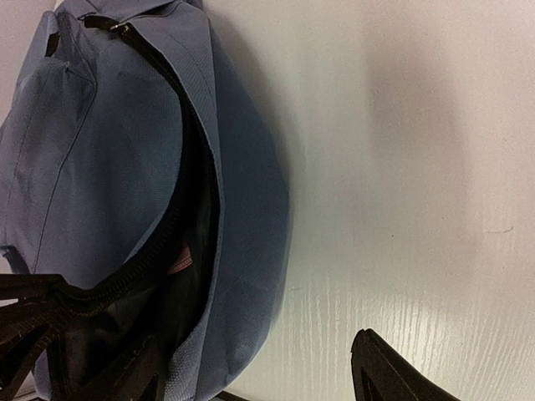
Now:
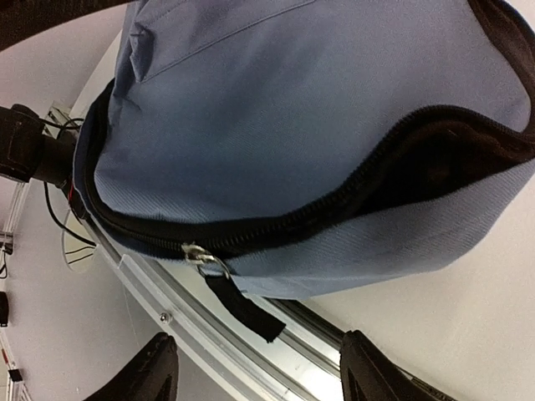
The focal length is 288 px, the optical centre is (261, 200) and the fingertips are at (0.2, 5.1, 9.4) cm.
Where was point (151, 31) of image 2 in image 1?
[11, 246]
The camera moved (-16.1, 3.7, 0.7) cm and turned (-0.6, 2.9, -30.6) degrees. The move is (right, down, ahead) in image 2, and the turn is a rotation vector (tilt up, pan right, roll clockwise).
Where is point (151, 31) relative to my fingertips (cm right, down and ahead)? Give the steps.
In image 1: (11, 246)
Lens distortion: too large to triangulate
Depth ≈ 18.9 cm
Right of the camera ≈ -8.6 cm
Down from the camera ≈ -13.4 cm
Offset = (right, down, depth) - fingertips = (-8.6, -13.4, 18.9) - (0.2, 5.1, 9.4) = (-8.8, -18.5, 9.5) cm
Would the fingertips close on that exact spot? no
